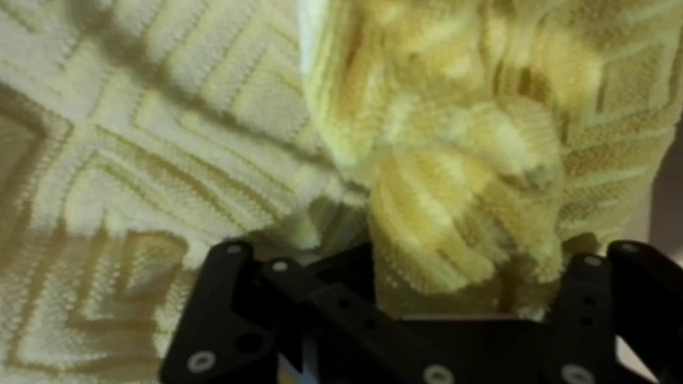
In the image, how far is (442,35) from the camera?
0.343ft

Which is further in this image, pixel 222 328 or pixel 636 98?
pixel 636 98

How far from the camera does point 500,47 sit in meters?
0.11

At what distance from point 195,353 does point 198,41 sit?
0.08 meters

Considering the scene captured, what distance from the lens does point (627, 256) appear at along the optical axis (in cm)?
11.7

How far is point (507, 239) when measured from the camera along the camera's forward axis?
0.11 m

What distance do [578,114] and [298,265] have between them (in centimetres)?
9.4

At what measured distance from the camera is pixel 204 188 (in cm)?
12.2

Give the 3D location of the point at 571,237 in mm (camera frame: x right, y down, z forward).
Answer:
(73, 14, 125)

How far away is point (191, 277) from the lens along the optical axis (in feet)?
0.43

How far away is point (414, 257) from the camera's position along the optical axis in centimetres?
11.1

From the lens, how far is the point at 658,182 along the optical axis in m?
0.15

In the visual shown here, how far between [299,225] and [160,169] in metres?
0.05

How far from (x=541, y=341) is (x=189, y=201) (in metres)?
0.10

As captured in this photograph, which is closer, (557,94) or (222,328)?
(222,328)

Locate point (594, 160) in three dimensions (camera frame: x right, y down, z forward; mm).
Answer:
(76, -10, 119)

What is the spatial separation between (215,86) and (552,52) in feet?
0.32

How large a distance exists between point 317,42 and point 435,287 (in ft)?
0.24

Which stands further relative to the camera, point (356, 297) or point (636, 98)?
point (636, 98)

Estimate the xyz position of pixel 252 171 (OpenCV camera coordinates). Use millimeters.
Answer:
(-29, -7, 122)

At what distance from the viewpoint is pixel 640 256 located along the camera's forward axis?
116 mm
